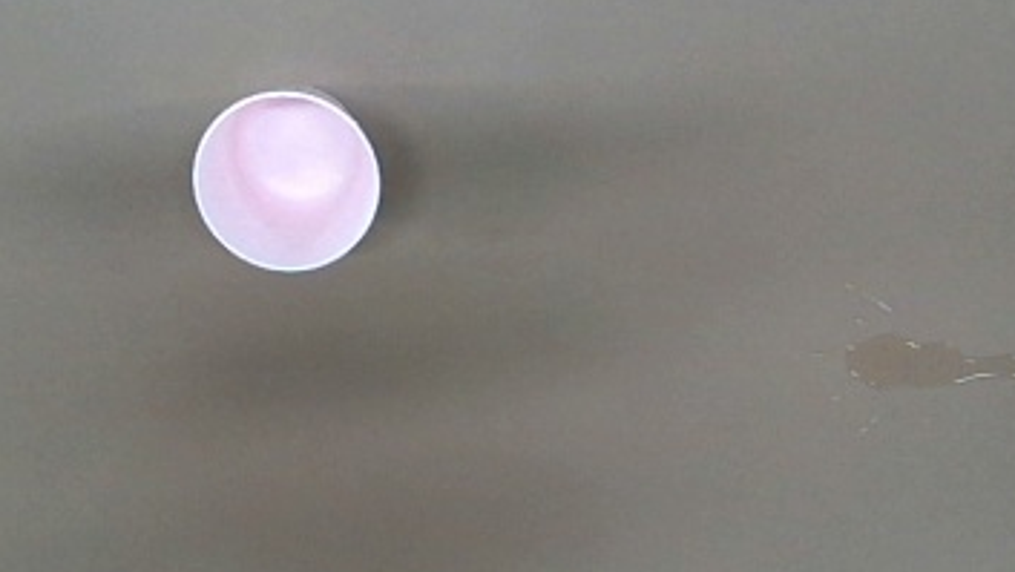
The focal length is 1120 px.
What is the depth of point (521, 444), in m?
0.598
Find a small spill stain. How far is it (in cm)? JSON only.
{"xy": [892, 360], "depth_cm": 60.0}
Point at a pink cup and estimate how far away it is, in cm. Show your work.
Pixel: (286, 165)
Opposite edges: (194, 181), (378, 181)
Size in pixels = 378 - 194 = 184 px
True size ≈ 8.3 cm
Depth = focal length · true size / size in pixels = 1120 · 8.3 / 184 = 50.5 cm
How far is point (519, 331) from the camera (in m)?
0.578
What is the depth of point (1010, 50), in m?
0.552
